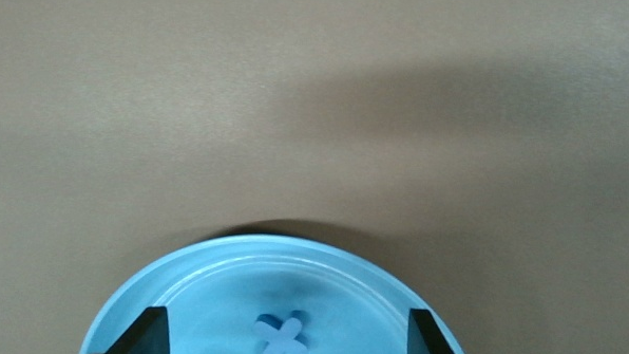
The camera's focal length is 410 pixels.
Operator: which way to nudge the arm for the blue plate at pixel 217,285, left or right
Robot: Left.
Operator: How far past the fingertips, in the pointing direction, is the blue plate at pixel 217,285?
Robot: Approximately 4.0cm.
